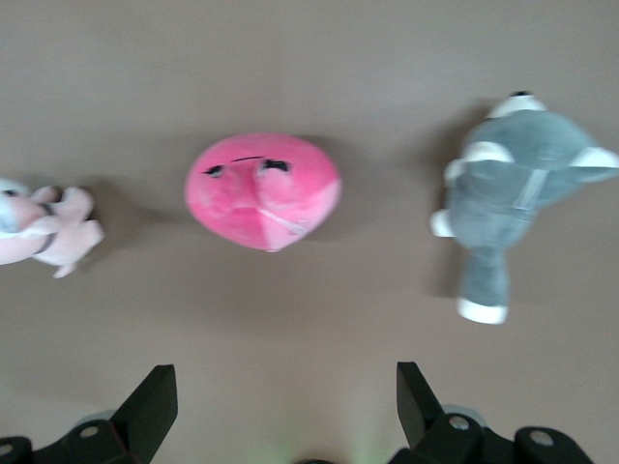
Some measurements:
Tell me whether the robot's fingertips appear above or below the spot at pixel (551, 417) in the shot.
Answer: Above
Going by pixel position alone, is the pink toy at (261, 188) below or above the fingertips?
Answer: Above
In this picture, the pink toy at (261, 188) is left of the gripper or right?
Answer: Left
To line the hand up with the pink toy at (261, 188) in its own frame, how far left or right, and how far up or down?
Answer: Left: 3.7 cm, up: 7.9 cm
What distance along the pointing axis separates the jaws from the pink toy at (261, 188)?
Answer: 21.6 cm
